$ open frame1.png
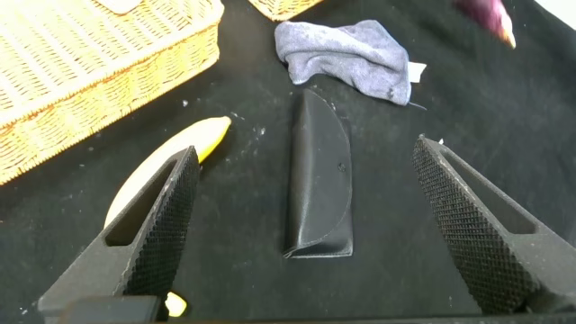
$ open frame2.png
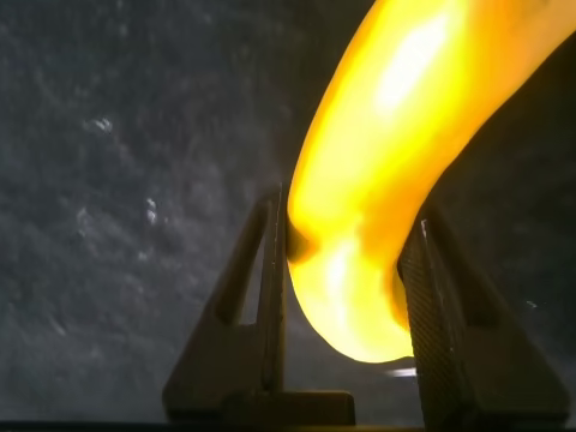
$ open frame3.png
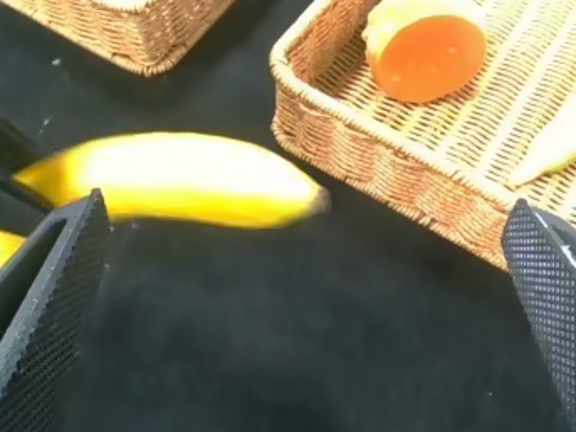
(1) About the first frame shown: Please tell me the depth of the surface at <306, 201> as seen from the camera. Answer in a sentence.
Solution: As far as I can tell, the surface at <306, 201> is 268 mm from the camera.
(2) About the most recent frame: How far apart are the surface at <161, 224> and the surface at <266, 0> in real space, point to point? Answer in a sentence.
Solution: The surface at <266, 0> lies at a distance from the surface at <161, 224> of about 218 mm.
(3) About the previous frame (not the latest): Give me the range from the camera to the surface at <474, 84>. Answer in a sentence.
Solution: Measured from the camera, the surface at <474, 84> is 80 mm away.
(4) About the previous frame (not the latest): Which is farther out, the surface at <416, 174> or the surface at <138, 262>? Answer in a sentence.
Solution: Comparing how far the surface at <416, 174> and the surface at <138, 262> are from the camera, the farther is the surface at <138, 262>.
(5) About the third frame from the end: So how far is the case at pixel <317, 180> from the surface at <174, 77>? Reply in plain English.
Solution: Straight-line distance, the case at pixel <317, 180> to the surface at <174, 77>: 190 mm.
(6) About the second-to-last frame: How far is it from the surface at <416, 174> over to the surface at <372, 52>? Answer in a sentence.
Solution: Going straight from the surface at <416, 174> to the surface at <372, 52> covers 31 mm.
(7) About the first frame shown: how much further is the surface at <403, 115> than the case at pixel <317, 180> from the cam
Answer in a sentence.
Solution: The range offset of the surface at <403, 115> beyond the case at pixel <317, 180> is 107 mm.
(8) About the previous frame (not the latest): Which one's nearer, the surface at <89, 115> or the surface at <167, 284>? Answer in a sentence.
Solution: When the surface at <89, 115> and the surface at <167, 284> are compared by distance to the camera, the closer is the surface at <89, 115>.
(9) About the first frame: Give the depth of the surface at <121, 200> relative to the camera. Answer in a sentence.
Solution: The photo places the surface at <121, 200> at a depth of 234 mm.
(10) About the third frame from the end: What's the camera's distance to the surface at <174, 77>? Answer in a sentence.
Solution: The depth of the surface at <174, 77> is 316 mm.
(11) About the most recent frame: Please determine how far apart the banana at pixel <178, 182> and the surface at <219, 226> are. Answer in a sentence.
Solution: distance from the banana at pixel <178, 182> to the surface at <219, 226> is roughly 128 mm
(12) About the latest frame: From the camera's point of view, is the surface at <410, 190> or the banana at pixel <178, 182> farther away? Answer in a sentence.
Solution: Checking the banana at pixel <178, 182> against the surface at <410, 190>, the farther from the camera turns out to be the surface at <410, 190>.
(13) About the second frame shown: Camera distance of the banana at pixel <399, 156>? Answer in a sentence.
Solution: The distance from the camera to the banana at pixel <399, 156> is 91 mm.
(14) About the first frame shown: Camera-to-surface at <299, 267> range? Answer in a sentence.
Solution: The camera is separated from the surface at <299, 267> by 276 mm.
